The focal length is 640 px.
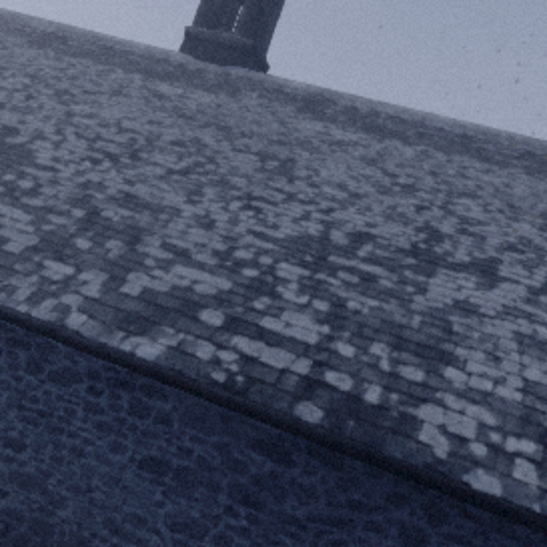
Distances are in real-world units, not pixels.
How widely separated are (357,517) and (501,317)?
3.58 metres

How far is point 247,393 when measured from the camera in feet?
24.9

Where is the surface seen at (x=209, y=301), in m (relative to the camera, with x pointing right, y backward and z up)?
(-0.88, -8.80, -0.38)

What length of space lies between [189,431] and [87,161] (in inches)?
234

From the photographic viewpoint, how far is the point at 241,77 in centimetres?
1506

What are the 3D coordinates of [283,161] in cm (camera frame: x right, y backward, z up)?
(19, -1232, 217)

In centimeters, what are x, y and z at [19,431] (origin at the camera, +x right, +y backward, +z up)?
(-330, -832, -205)

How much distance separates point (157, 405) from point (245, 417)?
1.13 meters

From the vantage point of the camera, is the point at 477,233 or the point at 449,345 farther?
the point at 477,233

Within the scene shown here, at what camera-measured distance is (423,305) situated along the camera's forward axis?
9.11m

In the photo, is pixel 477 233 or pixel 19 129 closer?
pixel 477 233

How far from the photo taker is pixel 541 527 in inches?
263

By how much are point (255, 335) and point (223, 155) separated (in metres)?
5.07

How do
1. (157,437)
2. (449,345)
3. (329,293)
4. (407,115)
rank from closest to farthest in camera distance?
1. (157,437)
2. (449,345)
3. (329,293)
4. (407,115)

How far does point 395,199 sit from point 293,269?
300cm

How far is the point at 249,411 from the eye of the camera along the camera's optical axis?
7491 mm

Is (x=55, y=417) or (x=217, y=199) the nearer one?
(x=55, y=417)

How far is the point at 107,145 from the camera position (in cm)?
1213

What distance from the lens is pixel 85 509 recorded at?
26.2 feet

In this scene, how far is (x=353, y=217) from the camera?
1087cm

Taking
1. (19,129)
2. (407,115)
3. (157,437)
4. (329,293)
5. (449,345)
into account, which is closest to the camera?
(157,437)

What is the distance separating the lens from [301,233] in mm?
10347

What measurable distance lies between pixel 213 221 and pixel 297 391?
3.76m
